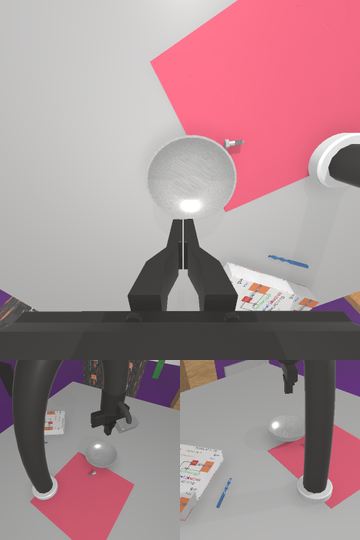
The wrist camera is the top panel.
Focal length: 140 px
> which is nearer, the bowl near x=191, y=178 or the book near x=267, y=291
The bowl
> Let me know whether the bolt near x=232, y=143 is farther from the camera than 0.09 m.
Yes
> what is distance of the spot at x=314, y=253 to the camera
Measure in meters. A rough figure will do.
Approximately 0.30 m
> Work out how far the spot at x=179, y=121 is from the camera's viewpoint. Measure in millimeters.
Approximately 220 mm
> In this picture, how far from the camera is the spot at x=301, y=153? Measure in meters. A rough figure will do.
Approximately 0.23 m
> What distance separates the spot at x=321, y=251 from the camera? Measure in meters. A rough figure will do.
Approximately 0.30 m
